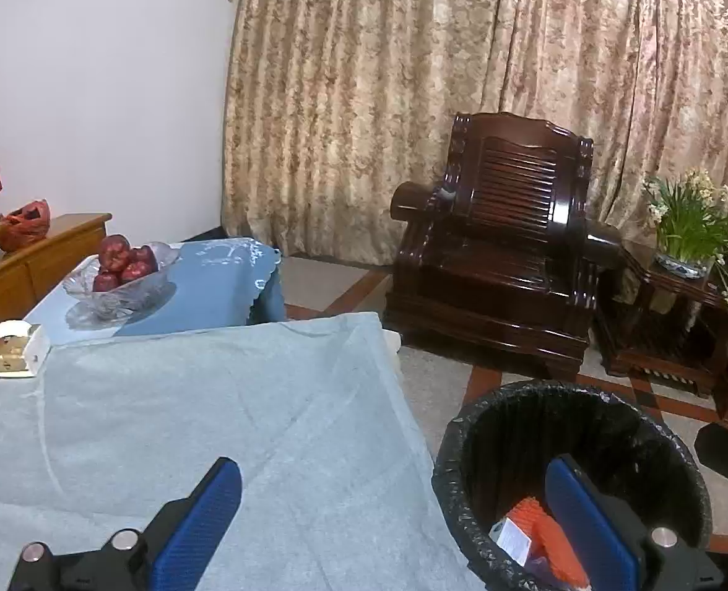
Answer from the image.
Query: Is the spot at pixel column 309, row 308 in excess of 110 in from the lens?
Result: No.
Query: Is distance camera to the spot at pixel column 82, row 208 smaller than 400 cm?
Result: Yes.
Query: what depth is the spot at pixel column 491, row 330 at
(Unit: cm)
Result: 130.8 cm from the camera.
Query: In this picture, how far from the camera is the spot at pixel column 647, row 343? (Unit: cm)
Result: 138.3 cm.
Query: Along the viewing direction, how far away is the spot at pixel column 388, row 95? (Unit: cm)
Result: I'd estimate 193.4 cm.
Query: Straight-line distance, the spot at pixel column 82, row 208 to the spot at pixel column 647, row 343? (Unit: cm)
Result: Approximately 277.4 cm.
